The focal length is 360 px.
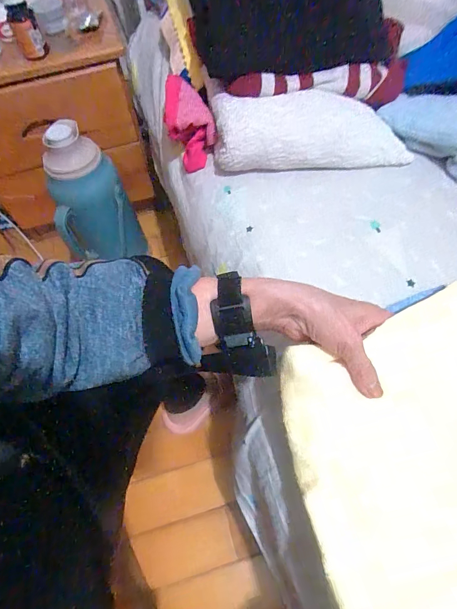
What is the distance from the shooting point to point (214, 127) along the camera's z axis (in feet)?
1.806

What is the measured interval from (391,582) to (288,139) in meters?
0.527

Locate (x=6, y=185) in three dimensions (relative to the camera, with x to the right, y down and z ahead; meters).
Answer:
(-0.521, -0.280, 0.835)

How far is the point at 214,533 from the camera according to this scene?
669 millimetres

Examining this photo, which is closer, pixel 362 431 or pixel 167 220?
pixel 362 431

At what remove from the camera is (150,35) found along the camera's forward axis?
29.23 inches

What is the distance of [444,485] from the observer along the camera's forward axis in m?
0.309

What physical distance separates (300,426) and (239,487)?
0.695ft

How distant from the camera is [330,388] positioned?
0.335m

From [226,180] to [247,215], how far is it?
81mm

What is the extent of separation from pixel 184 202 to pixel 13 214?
0.549m

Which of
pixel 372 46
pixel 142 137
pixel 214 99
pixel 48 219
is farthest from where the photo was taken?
pixel 48 219

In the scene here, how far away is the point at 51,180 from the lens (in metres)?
0.706

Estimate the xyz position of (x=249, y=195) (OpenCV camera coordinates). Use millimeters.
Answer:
(32, -168, 547)

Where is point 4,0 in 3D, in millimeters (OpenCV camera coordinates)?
(-403, -547, 639)

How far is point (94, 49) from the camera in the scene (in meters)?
0.683

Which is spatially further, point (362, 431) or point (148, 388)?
point (148, 388)

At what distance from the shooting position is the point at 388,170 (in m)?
0.558

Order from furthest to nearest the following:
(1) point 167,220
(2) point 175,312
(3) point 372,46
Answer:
(1) point 167,220 → (3) point 372,46 → (2) point 175,312

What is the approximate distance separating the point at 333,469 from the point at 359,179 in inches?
16.70

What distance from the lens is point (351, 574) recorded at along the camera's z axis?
291 mm

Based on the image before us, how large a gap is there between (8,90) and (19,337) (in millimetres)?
683

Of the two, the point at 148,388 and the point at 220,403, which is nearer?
the point at 148,388
